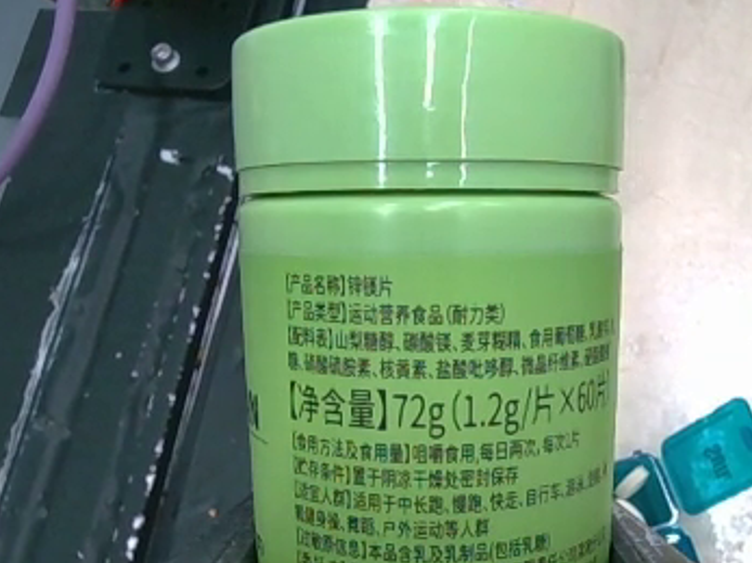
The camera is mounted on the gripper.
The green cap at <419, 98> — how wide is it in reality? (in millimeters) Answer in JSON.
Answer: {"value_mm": 17}
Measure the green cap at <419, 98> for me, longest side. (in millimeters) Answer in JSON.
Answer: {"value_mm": 45}
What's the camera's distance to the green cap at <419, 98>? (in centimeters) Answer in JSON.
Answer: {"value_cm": 8.7}
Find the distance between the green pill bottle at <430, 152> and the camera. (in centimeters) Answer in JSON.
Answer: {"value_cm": 8.8}
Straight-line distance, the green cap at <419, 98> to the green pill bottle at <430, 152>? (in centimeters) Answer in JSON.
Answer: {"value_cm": 0.5}
